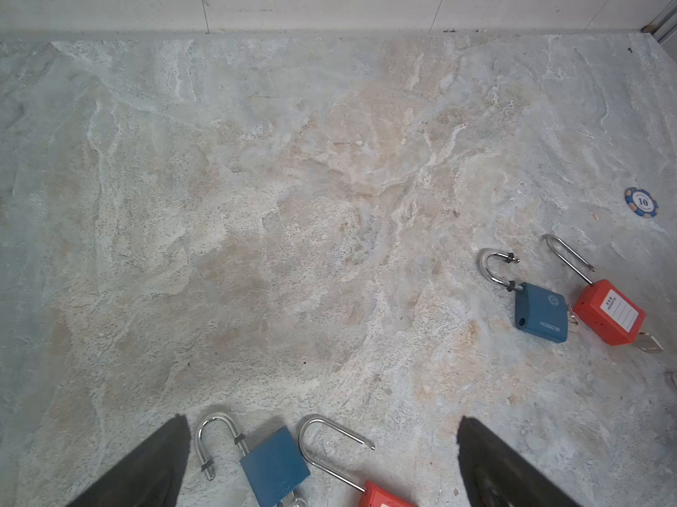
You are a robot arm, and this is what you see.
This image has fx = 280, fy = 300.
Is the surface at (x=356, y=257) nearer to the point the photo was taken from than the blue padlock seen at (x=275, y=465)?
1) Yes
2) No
2
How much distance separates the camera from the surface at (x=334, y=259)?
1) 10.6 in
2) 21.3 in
1
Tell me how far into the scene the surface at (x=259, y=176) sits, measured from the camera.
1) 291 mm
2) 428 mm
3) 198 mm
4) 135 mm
1
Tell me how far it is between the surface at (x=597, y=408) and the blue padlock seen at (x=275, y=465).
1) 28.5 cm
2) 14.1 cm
1
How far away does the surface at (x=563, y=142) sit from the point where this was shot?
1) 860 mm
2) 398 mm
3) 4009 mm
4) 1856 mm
2
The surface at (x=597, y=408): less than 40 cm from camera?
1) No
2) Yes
2
